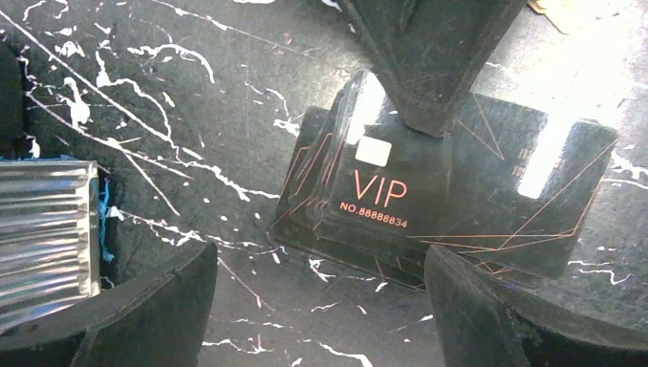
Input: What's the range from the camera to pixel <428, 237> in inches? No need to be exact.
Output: It's 6 inches away.
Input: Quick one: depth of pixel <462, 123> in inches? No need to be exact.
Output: The depth is 6 inches.
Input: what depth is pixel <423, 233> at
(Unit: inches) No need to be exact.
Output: Close to 6 inches.
